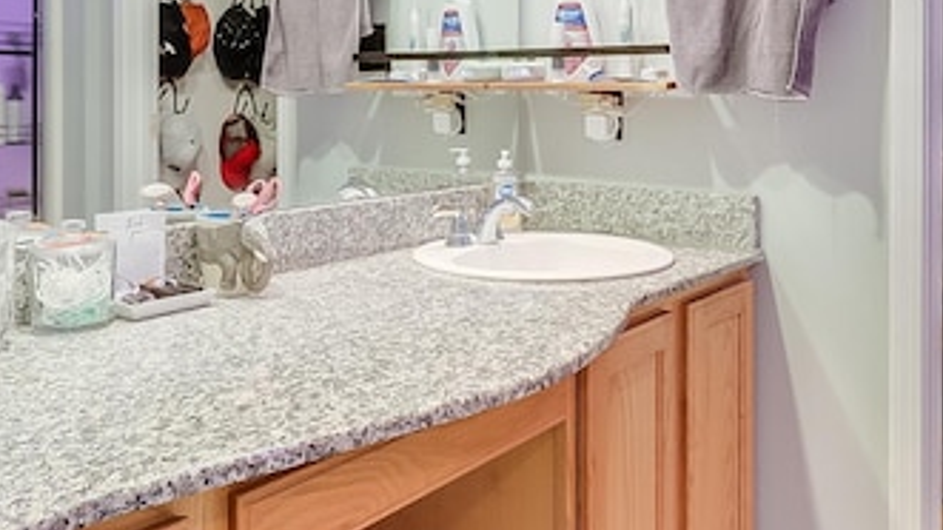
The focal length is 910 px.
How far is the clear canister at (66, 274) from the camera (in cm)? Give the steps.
Endpoints: (71, 231), (71, 331)
True size ~ 13.9 cm
Apparent size = 331 - 231 = 100 px
Distance from the camera = focal length * true size / apparent size = 910 * 13.9 / 100 = 126.5 cm
